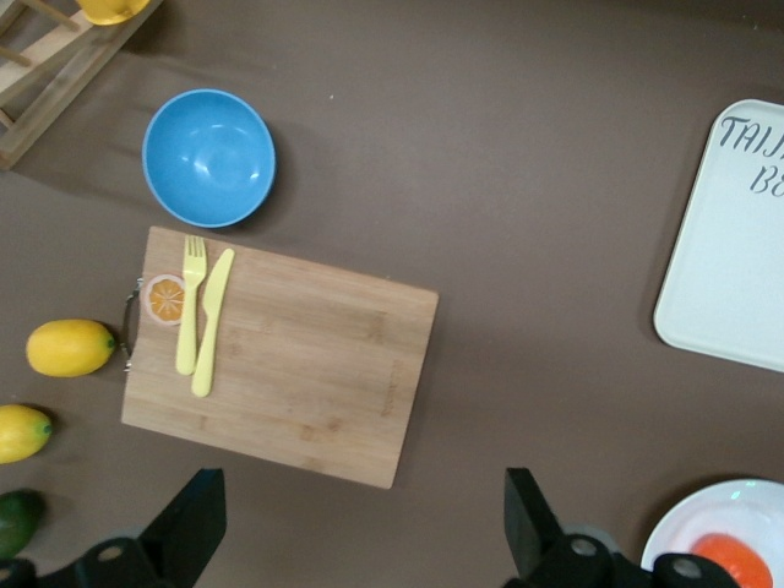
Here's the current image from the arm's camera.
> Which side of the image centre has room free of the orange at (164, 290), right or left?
Right.
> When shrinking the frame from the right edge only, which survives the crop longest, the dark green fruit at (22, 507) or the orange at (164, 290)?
The dark green fruit.
